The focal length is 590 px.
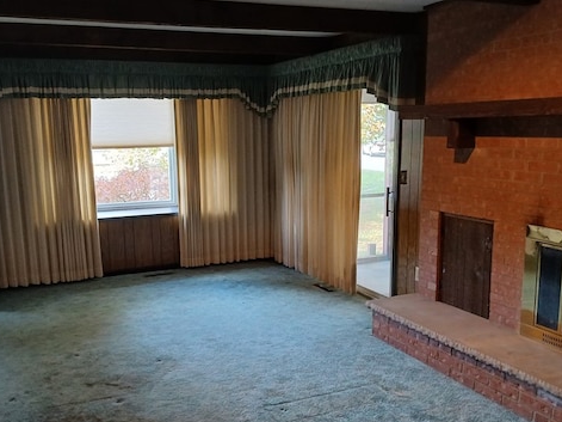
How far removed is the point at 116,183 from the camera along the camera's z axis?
644 cm

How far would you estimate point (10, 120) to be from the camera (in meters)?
5.58

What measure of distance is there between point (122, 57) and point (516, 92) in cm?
375

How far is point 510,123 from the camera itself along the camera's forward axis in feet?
12.3

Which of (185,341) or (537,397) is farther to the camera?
(185,341)

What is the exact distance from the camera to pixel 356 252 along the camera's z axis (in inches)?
217

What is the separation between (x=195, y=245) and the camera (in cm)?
660

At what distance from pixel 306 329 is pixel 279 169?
8.12 feet

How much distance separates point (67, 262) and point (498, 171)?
4.25 metres

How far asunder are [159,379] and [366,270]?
320 centimetres

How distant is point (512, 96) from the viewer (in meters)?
3.69

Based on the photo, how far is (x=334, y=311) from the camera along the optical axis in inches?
198

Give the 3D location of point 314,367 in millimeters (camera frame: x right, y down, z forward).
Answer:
(219, 1028, 3866)

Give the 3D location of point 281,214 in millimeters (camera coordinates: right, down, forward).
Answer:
(-3, 43, 6748)

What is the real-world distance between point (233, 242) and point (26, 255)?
2.23 meters

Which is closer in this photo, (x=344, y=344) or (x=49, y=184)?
(x=344, y=344)

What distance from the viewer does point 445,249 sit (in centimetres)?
434

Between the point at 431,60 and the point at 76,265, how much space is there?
398 centimetres

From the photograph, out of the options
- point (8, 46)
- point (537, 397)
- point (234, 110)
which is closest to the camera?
point (537, 397)

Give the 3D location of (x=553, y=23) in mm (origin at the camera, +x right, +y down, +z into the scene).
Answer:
(1504, -1034, 3415)

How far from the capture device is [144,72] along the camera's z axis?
5.97 metres

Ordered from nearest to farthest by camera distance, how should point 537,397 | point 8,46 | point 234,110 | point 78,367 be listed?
point 537,397
point 78,367
point 8,46
point 234,110

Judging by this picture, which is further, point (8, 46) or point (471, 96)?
point (8, 46)
